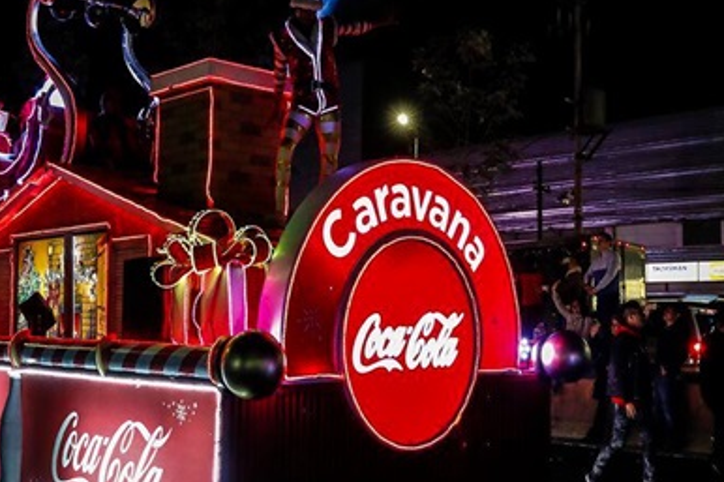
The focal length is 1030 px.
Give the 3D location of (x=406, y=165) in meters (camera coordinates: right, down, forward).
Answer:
(0.30, -0.51, 7.04)

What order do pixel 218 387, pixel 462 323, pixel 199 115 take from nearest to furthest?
pixel 218 387 < pixel 462 323 < pixel 199 115

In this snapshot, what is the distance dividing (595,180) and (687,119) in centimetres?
299

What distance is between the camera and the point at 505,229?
29401mm

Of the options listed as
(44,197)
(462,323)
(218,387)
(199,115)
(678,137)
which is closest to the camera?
(218,387)

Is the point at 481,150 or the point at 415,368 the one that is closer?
the point at 415,368

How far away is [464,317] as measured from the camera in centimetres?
747

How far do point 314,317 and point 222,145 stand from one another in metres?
4.11

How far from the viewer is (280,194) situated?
1051cm

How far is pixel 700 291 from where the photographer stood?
27937mm

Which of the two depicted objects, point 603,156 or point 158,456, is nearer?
point 158,456

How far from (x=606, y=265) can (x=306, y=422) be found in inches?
463

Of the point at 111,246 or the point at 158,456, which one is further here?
the point at 111,246

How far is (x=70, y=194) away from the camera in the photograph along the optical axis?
11826 millimetres

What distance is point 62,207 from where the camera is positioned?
1197 cm

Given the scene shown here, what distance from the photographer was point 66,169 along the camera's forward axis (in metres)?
11.5

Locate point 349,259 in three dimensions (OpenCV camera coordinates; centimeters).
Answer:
(-8, 12, 671)

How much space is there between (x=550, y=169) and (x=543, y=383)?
68.7 feet

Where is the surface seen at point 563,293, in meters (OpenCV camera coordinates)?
(3.15, 0.82, 16.16)

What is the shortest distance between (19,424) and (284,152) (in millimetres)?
3736

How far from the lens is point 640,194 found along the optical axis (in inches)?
1042

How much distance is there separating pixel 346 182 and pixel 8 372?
3574 millimetres

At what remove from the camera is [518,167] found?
1146 inches
